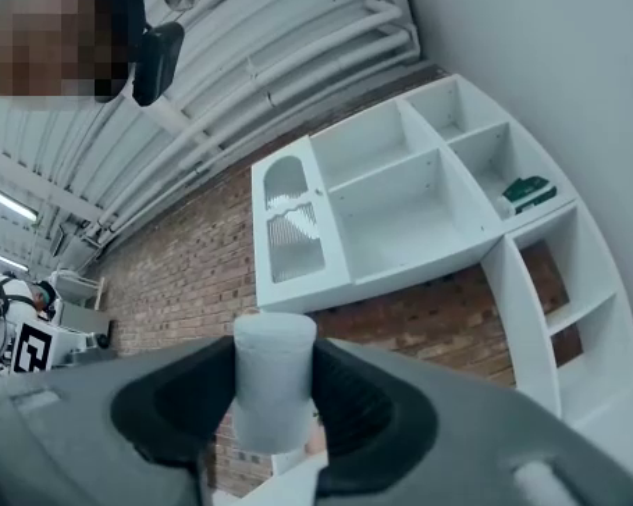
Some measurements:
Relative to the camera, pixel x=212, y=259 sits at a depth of 129.5 cm.
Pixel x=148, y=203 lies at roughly 169.9 cm from the camera.
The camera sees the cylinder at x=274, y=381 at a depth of 9.4 cm.
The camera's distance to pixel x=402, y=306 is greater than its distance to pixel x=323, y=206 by 11.7 cm.
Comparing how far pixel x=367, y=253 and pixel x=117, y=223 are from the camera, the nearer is pixel x=367, y=253.
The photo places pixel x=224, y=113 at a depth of 118.1 cm.
